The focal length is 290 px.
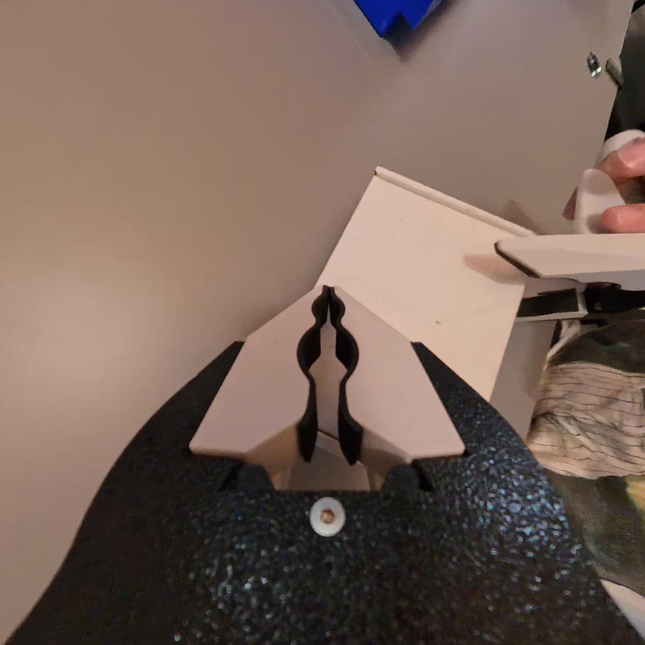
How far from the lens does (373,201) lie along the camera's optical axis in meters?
0.171

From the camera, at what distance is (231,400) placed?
0.077 m

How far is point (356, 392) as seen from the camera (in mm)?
79

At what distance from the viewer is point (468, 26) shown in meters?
0.286

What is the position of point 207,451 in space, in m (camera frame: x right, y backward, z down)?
(-0.025, -0.065, 0.029)

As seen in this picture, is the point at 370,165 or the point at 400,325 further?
the point at 370,165

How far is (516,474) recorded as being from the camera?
0.059m

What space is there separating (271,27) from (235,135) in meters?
0.089

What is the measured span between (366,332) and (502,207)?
287 mm

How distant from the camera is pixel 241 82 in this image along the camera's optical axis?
0.191m

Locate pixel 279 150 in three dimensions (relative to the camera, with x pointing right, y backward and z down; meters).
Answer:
(-0.029, -0.199, -0.119)

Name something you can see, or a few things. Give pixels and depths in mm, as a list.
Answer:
- beige tabletop (154, 162): 168 mm

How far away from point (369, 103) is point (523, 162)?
0.203m

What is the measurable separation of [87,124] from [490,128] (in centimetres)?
34.4

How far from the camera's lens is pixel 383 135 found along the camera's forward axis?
0.236 m

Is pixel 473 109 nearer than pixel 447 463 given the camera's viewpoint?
No

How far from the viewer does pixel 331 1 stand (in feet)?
0.726

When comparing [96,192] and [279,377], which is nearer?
[279,377]
